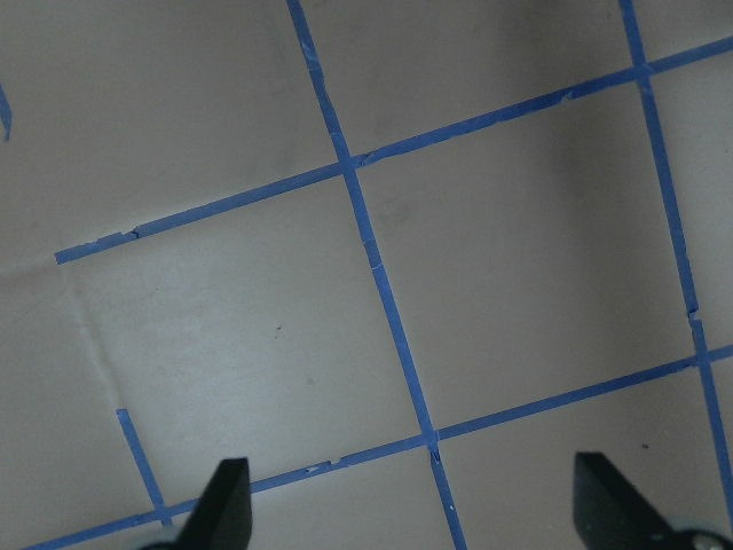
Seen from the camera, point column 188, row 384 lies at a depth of 0.450 m.
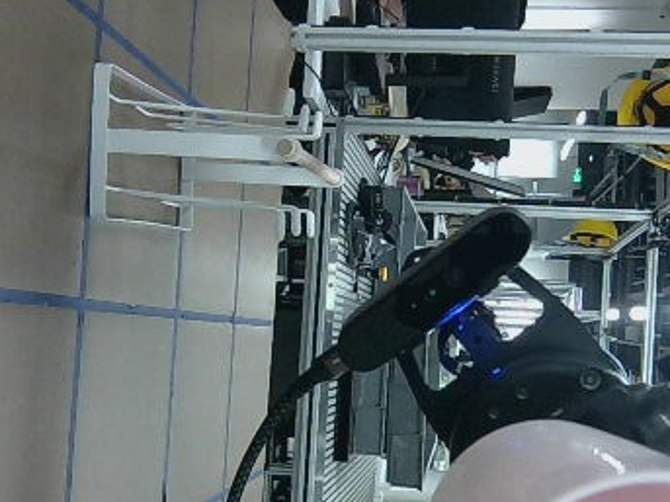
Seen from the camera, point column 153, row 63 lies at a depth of 0.914 m.
